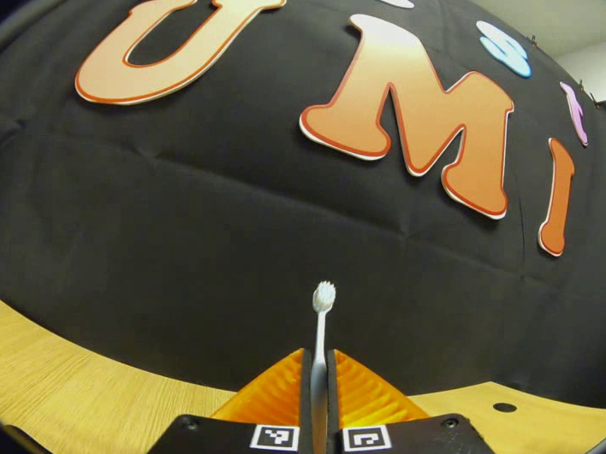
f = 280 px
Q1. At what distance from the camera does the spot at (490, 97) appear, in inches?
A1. 14.9

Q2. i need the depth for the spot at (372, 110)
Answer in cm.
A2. 33.5

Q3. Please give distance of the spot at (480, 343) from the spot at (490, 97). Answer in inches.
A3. 21.5

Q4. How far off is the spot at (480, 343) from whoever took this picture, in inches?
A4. 15.9

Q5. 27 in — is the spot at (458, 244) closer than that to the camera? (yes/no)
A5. yes

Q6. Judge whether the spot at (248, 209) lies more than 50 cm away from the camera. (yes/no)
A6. no

